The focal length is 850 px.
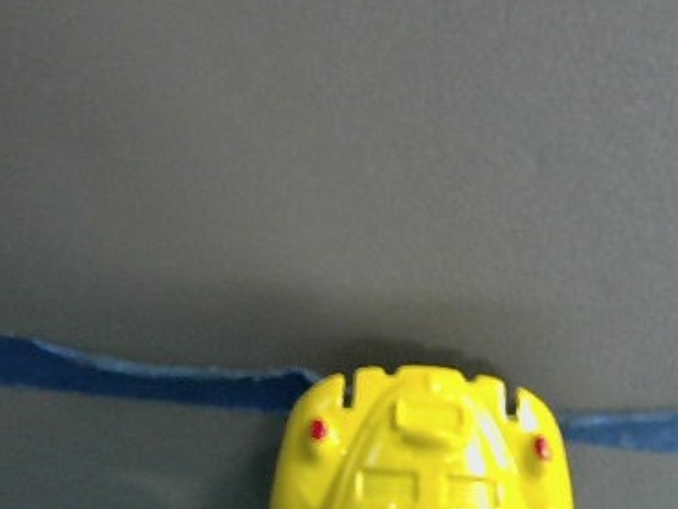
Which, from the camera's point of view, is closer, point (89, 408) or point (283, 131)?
point (283, 131)

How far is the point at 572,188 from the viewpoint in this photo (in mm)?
126

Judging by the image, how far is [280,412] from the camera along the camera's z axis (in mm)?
144

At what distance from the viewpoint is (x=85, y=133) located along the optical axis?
0.127 metres

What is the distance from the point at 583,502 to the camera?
0.149 meters

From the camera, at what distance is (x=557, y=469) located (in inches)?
4.82

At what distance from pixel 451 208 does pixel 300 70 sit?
3.1 centimetres

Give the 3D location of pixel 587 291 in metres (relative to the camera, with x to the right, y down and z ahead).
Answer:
(0.038, 0.006, 0.133)

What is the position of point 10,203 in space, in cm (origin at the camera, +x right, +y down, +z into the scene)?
(-5.1, -0.8, 13.2)

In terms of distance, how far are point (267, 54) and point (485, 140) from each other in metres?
0.034

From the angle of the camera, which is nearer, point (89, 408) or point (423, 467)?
point (423, 467)

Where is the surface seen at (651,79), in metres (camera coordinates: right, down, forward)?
(0.044, -0.025, 0.119)

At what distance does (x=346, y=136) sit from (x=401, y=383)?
0.121 feet

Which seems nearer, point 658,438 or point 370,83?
point 370,83

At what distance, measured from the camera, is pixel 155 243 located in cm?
13.3

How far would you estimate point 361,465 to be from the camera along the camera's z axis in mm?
118

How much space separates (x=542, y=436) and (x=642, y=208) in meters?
0.037

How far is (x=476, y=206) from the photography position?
0.128m

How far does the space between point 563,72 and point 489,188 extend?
0.020 metres

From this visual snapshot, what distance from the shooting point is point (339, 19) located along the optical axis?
118 millimetres

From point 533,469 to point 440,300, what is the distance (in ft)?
0.095
